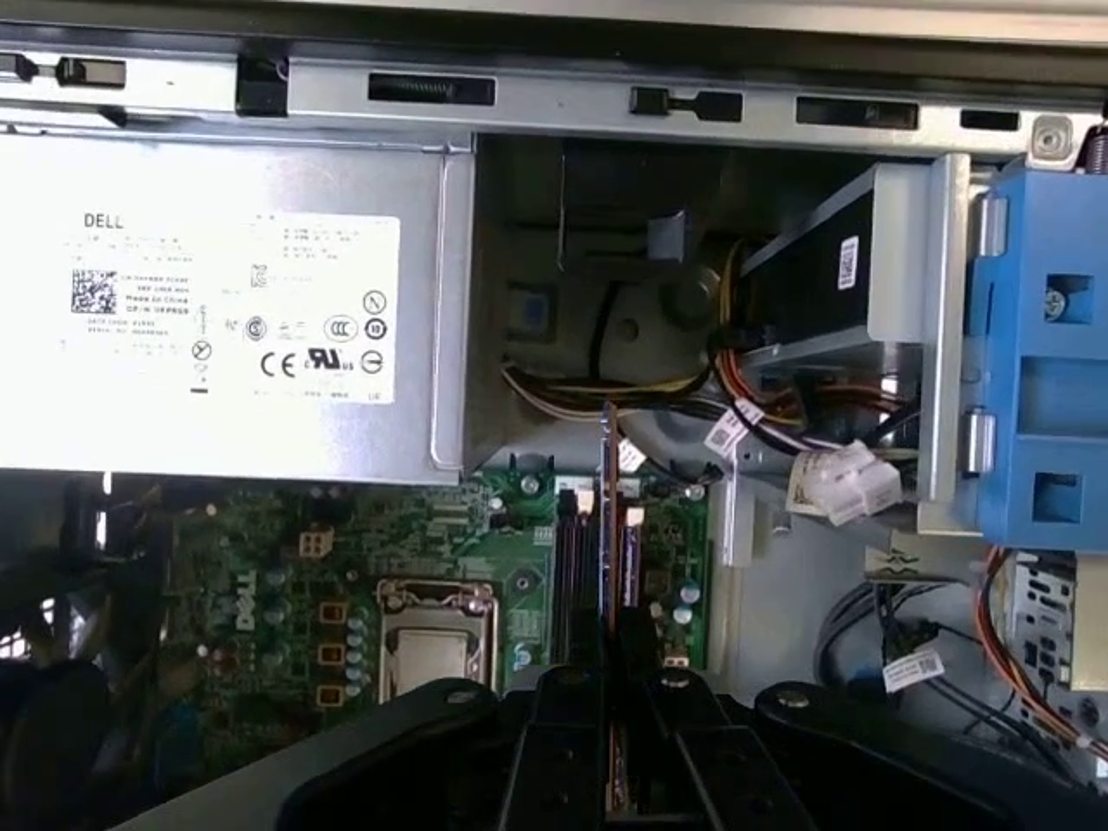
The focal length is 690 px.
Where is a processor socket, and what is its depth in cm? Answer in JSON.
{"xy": [440, 624], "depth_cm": 29.8}
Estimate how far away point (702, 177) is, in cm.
15.7
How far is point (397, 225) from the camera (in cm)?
15.6
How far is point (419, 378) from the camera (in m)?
0.157
